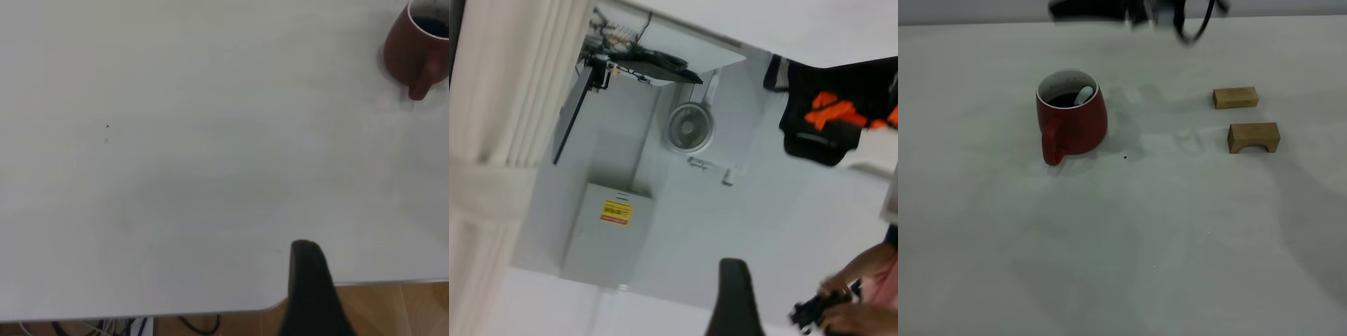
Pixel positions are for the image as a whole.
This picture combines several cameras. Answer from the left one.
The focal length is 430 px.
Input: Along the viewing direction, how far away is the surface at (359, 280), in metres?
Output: 0.463
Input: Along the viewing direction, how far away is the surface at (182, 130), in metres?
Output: 0.547
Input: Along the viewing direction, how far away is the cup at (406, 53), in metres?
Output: 0.528
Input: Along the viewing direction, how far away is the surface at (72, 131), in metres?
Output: 0.549
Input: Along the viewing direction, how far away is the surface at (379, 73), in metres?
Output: 0.580
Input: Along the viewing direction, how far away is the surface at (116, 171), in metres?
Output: 0.524
